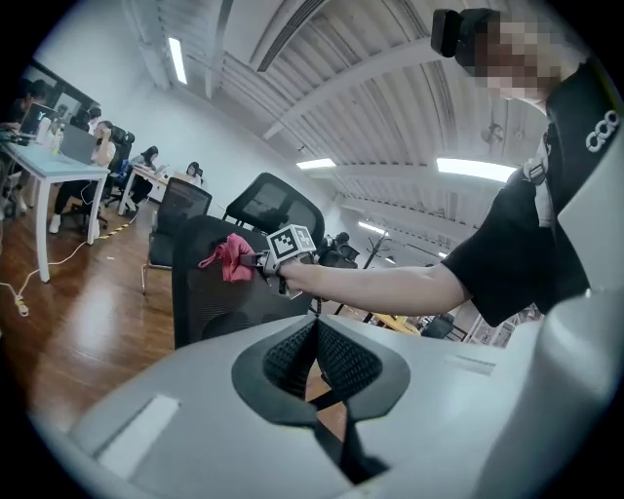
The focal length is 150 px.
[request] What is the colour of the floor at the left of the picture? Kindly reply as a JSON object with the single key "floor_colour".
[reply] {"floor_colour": "brown"}
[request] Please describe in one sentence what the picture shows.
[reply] A person in a black short-sleeved top extends an arm fitted with a marker-covered device holding a pink cloth near black mesh chairs, while other people sit at desks in the background of an office.
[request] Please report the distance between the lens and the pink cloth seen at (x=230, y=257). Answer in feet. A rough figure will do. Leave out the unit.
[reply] 1
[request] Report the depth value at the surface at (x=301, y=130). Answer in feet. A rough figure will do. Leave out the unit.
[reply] 9
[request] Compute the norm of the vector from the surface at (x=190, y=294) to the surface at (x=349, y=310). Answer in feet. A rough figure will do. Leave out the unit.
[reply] 12
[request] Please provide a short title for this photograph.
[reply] Wrist-Camera View of an Office
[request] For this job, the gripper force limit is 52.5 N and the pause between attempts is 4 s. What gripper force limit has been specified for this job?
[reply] 52.5 N
